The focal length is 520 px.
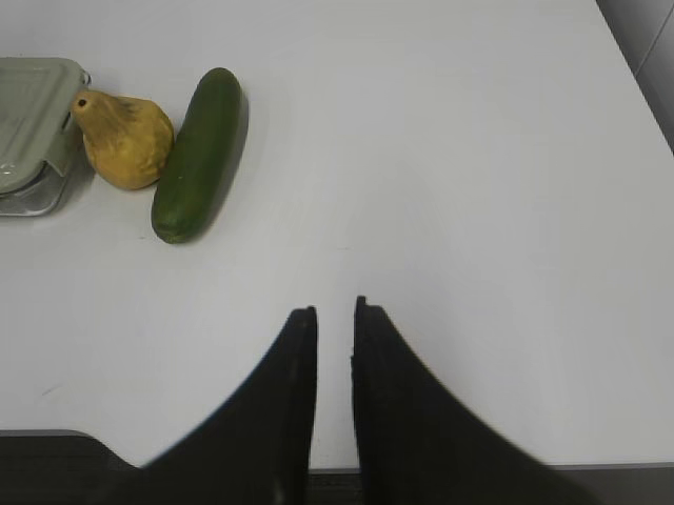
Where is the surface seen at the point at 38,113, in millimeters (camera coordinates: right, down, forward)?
(-227, -91, 393)

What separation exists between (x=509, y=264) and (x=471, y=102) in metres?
0.171

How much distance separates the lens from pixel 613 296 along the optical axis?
35.6 cm

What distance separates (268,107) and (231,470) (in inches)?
17.32

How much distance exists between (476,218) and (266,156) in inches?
7.12

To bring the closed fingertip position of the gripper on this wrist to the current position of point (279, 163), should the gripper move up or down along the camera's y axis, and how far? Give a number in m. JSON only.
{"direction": "up", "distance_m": 0.084}

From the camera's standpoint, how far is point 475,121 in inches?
17.95

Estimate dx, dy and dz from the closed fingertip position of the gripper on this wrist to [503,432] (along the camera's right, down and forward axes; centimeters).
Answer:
(9.8, 9.2, 18.6)

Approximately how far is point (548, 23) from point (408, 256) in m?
0.322

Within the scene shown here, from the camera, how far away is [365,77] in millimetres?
494

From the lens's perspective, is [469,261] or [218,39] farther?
[218,39]

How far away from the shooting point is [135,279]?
376 mm

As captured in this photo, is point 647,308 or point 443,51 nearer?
point 647,308

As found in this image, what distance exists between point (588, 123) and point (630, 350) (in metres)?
0.208

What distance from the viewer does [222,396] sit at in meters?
0.325

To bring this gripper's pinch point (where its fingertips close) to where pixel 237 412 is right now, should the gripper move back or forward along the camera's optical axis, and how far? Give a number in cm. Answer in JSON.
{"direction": "back", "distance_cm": 4.5}

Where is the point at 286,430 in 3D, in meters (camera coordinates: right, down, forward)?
(-0.007, 0.027, 0.072)

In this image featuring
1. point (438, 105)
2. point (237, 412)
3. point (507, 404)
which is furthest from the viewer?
point (438, 105)

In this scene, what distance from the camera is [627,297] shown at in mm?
355

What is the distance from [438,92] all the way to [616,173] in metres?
0.166

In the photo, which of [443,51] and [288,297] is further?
[443,51]

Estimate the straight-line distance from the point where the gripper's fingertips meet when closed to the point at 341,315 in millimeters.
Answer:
235

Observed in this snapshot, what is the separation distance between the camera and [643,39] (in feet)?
1.719

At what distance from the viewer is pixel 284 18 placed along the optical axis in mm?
552

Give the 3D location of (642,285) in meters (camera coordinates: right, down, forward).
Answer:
(0.209, 0.036, 0.359)

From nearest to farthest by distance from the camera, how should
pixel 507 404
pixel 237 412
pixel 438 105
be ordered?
pixel 237 412 < pixel 507 404 < pixel 438 105

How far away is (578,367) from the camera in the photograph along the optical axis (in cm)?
32.8
